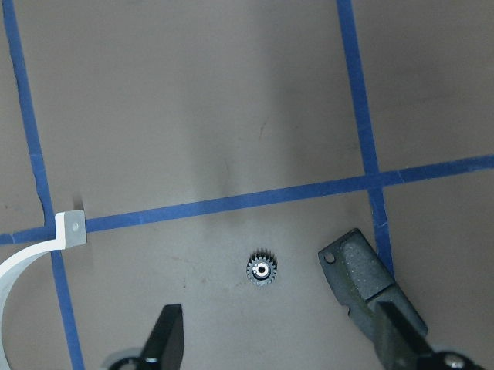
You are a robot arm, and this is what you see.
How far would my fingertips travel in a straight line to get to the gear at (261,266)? 0.096 m
